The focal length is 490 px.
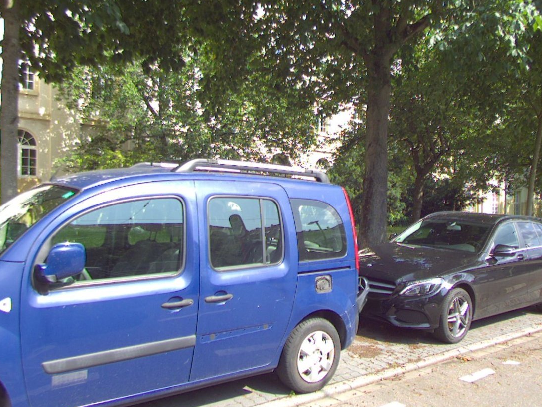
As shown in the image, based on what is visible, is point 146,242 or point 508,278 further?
point 508,278

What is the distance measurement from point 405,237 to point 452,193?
26779 millimetres

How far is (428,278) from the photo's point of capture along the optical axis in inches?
226

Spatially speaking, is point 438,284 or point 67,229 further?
point 438,284

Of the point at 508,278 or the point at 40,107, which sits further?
the point at 40,107

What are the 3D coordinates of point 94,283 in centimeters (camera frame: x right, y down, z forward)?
(-158, 69, 443)

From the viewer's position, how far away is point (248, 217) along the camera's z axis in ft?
18.1

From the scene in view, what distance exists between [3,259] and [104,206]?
0.63 metres

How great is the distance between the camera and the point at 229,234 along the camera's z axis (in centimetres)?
539

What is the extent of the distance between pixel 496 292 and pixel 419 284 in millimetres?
1270

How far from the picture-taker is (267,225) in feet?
12.6

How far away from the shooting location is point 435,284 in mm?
5661

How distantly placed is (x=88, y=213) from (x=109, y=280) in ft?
5.43

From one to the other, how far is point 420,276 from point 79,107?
2345 cm

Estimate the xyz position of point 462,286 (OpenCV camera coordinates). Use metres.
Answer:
(2.41, 1.00, 6.20)

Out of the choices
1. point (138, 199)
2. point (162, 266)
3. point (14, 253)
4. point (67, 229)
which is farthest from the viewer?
point (162, 266)

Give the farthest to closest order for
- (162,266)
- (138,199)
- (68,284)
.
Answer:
(68,284) → (162,266) → (138,199)

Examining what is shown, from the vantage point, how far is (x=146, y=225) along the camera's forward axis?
14.6ft

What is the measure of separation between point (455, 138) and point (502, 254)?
1436 cm

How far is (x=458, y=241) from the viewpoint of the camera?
7.92 meters

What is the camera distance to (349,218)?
4474 millimetres

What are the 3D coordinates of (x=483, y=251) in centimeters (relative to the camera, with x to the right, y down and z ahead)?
(272, 58, 630)

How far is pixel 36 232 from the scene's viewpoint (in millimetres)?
2860
